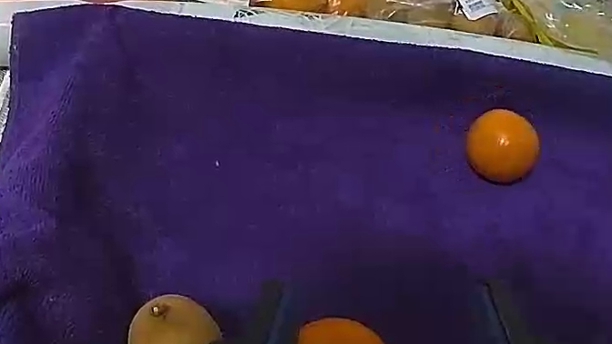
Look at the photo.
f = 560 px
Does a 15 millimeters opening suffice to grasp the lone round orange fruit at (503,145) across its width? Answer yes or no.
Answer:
no
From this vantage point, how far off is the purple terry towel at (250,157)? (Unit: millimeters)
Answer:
Depth: 214 millimeters.
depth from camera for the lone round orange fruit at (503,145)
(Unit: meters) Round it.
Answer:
It's 0.23 meters away.
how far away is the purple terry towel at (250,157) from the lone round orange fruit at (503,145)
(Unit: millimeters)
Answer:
The distance is about 104 millimeters.
